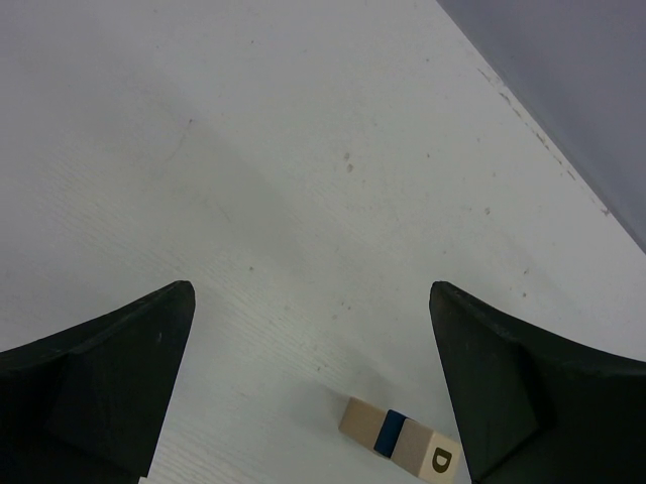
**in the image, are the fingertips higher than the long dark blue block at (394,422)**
Yes.

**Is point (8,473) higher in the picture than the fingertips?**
No.

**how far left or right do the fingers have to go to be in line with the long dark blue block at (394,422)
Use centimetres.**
Approximately 5.6 centimetres to the right.

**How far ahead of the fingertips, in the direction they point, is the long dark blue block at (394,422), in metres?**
Something like 0.014 metres.

